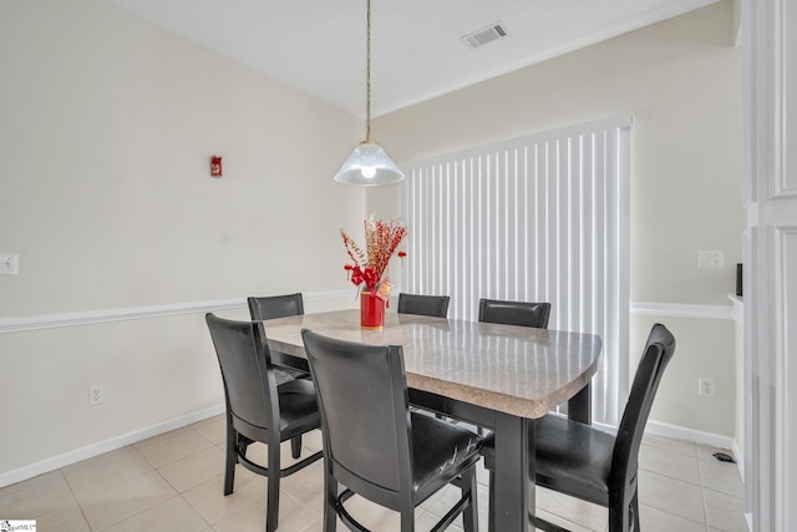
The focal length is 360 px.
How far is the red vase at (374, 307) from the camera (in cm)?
191.9
